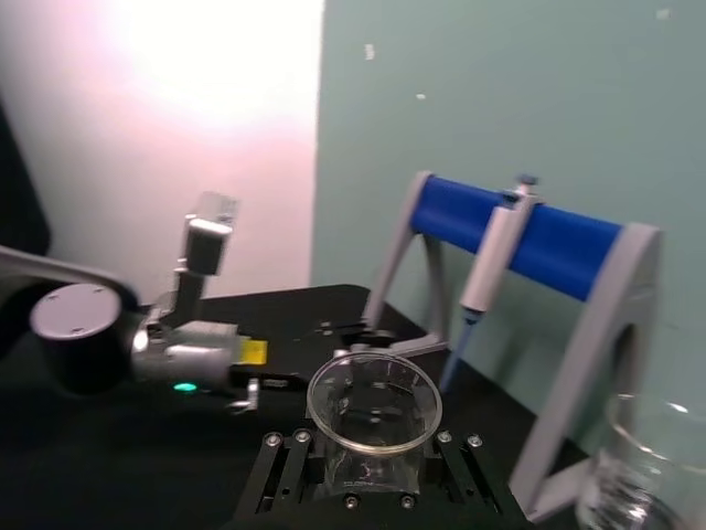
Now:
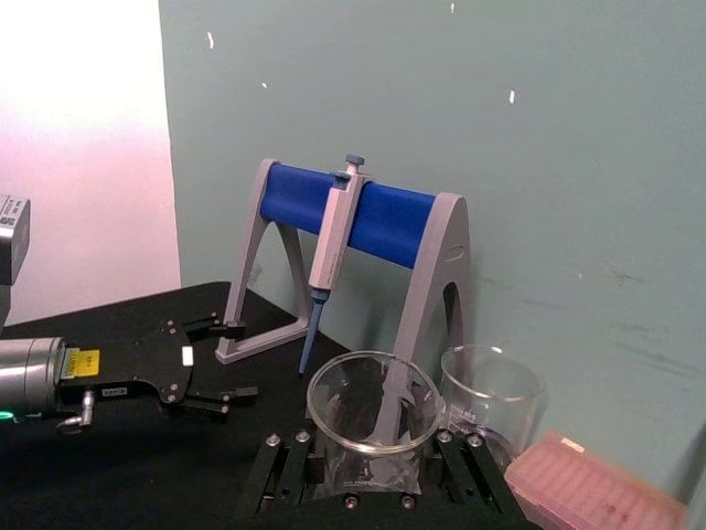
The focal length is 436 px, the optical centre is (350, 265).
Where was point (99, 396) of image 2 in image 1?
[262, 385]
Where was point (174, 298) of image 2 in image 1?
[308, 297]
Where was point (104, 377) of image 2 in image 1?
[269, 367]
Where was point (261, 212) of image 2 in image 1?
[412, 223]
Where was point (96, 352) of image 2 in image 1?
[263, 343]
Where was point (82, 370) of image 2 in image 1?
[250, 358]
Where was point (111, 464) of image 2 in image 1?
[256, 447]
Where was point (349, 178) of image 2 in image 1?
[518, 198]
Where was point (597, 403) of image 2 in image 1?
out of view
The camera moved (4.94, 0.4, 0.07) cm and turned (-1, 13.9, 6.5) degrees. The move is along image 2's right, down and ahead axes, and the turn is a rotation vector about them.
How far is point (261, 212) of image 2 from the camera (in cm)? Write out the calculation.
Match in image 1: (412, 223)
Lens distortion: small
Without the rotation = (412, 223) rotated by (1, -13.9, -6.5) degrees = (300, 215)
Disparity in x = 300 − 261 = 39 px
Pixels from centre = 300 − 350 = -50 px
Depth = (focal length × move right − pixels from centre × move ahead) / disparity = (436 × 4.94 − (-50) × 0.07) / 39 = (2153.84 − (-3.5)) / 39 = 2157.34 / 39 = 55.3 cm
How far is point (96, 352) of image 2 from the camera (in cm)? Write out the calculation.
Match in image 1: (263, 343)
Lens distortion: small
Without the rotation = (263, 343) rotated by (1, -13.9, -6.5) degrees = (156, 357)
Disparity in x = 156 − 96 = 60 px
Pixels from centre = 156 − 350 = -194 px
Depth = (focal length × move right − pixels from centre × move ahead) / disparity = (436 × 4.94 − (-194) × 0.07) / 60 = (2153.84 − (-13.58)) / 60 = 2167.42 / 60 = 36.1 cm
